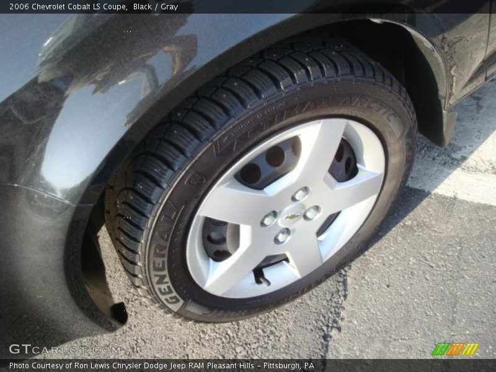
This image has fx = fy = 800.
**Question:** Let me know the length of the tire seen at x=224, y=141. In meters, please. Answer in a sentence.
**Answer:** At its longest, the tire seen at x=224, y=141 measures roughly 0.528 meters.

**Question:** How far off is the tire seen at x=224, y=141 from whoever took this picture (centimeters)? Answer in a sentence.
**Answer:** From the viewpoint of this photo, the tire seen at x=224, y=141 is 125.7 centimeters away.

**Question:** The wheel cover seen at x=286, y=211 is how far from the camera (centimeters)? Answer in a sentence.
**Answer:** Measured from the camera, the wheel cover seen at x=286, y=211 is 142.5 centimeters away.

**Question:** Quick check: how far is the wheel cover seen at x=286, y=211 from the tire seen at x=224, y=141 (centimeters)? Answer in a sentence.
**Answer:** The distance of the wheel cover seen at x=286, y=211 from the tire seen at x=224, y=141 is about 23.0 centimeters.

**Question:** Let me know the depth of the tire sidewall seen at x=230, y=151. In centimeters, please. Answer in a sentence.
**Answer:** From the lens, the tire sidewall seen at x=230, y=151 is about 127.1 centimeters away.

